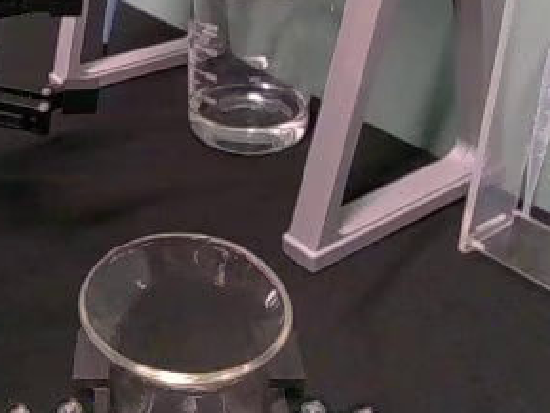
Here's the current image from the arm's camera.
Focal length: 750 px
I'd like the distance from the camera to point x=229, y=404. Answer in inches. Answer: 5.8 inches from the camera.
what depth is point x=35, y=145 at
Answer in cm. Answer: Looks like 51.0 centimeters.
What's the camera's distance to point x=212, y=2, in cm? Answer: About 46.6 centimeters.
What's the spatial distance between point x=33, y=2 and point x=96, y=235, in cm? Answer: About 13.8 centimeters, straight-line.
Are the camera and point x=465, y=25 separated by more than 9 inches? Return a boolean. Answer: true
